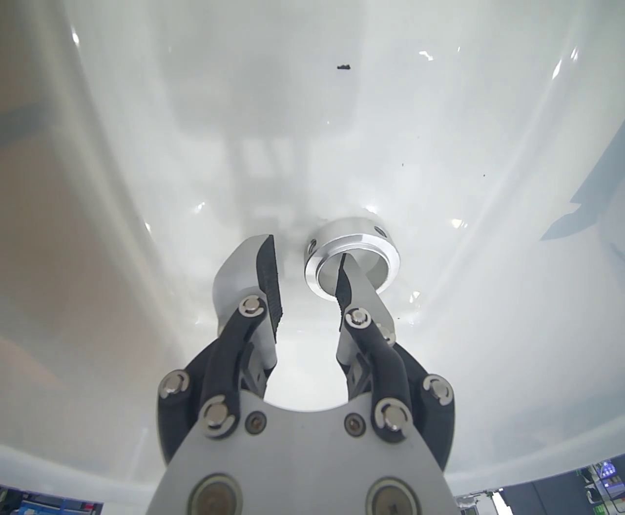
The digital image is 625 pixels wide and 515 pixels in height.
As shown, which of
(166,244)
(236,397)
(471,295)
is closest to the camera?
(236,397)

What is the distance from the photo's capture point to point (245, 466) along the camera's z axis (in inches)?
2.00

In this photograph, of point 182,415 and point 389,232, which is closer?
point 182,415

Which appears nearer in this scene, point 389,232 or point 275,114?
point 275,114

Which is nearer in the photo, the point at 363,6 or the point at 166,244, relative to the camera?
the point at 363,6

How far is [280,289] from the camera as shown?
5.81 inches

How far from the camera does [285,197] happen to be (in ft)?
0.353

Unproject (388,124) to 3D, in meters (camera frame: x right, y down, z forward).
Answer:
(0.033, -0.053, 0.090)

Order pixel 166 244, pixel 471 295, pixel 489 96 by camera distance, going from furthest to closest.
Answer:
pixel 471 295, pixel 166 244, pixel 489 96

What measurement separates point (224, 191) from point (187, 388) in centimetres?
7.8

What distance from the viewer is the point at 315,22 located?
0.069m

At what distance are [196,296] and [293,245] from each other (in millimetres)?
74

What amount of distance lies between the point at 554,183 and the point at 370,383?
0.443 ft

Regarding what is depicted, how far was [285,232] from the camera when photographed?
120 mm

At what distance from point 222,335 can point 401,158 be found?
3.92 inches

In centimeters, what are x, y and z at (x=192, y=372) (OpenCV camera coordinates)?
(-3.7, 3.7, 7.5)

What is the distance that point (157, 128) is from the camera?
0.086m

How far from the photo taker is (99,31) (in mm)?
65

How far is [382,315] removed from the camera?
0.302 feet

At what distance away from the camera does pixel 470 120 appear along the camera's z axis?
0.294ft

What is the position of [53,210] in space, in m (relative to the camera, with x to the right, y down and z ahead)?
(-0.096, -0.019, 0.083)

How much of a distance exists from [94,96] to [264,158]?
2.54 inches

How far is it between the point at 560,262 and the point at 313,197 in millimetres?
176
